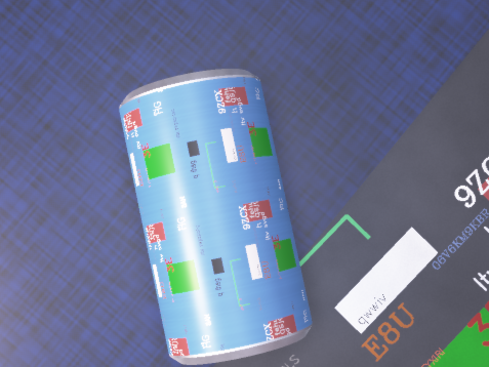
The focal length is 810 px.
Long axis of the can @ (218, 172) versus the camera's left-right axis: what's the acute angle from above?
Approx. 78°
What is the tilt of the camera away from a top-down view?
Approx. 4°
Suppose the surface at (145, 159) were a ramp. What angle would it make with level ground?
Approx. 48°
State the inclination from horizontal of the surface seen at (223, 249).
Approx. 1°
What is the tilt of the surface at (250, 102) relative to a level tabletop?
Approx. 52°
